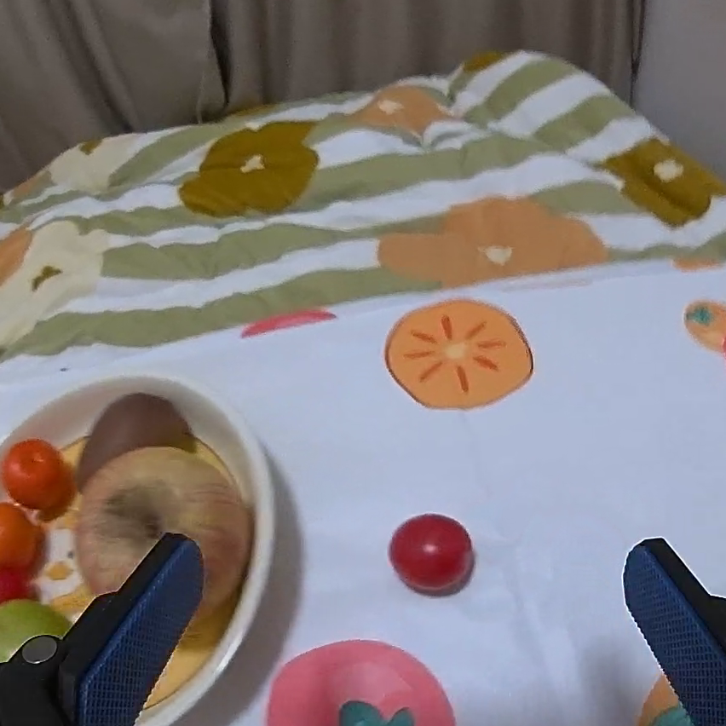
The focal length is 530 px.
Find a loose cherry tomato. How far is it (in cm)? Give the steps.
Location: (430, 553)
Endpoints: (388, 555), (474, 555)
Apparent size = 474 - 388 = 86 px
Real size ≈ 3.4 cm
Depth = focal length · real size / apparent size = 530 · 3.4 / 86 = 21.0 cm
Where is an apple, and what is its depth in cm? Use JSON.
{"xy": [164, 519], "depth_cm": 16.7}
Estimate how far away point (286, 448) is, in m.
0.261
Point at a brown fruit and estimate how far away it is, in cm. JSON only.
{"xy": [139, 425], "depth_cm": 22.7}
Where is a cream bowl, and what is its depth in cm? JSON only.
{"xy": [258, 468], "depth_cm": 21.4}
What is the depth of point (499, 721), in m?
0.172
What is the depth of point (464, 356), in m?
0.294
